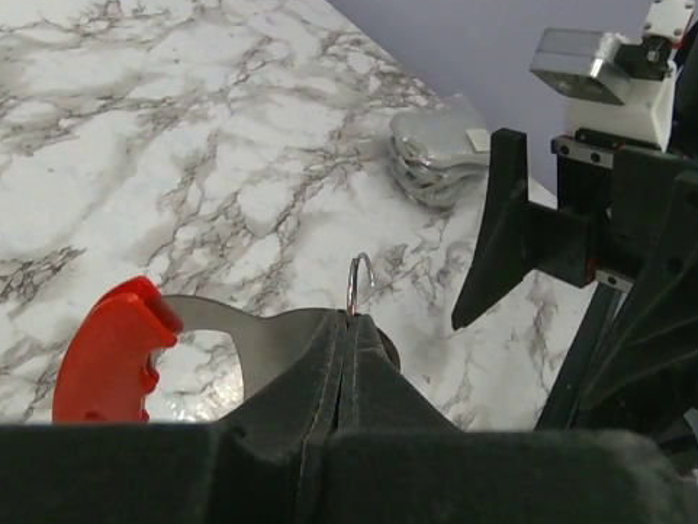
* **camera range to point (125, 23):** 0.615 metres
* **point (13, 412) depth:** 0.355 metres
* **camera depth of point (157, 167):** 0.518 metres
